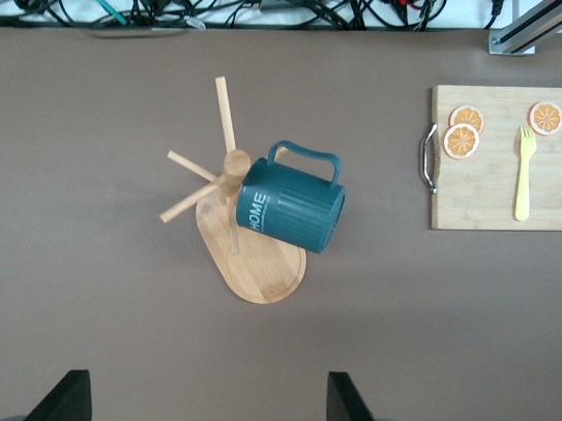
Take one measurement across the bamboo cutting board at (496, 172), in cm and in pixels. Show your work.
Real size ≈ 23.7 cm
Endpoints: (496, 228), (498, 87)
Size in the image = √((498 - 496)² + (228 - 87)²) = 141 px
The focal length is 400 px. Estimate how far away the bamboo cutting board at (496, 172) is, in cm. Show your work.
Distance = focal length · real size / size in the image = 400 · 23.7 / 141 = 67.2 cm
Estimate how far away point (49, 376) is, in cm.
63.7
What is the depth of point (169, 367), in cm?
64.9
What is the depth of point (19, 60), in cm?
63.4
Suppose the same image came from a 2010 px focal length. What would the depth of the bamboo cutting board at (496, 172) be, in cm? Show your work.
Distance = focal length · real size / size in the image = 2010 · 23.7 / 141 = 337.9 cm
